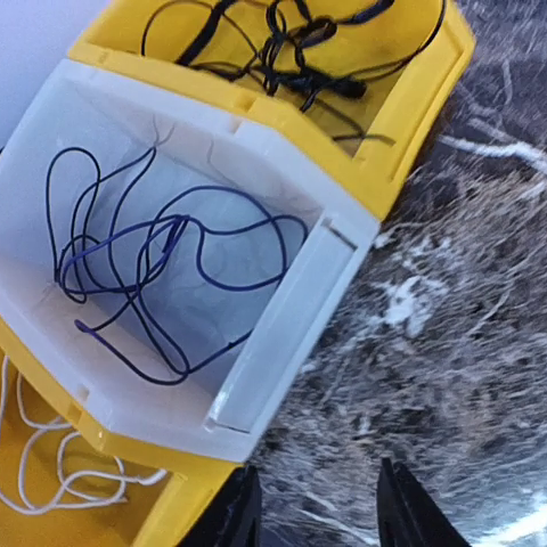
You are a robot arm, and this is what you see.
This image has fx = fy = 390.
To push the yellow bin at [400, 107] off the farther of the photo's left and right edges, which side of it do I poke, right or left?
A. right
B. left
A
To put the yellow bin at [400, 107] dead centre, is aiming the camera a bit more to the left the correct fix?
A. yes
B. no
B
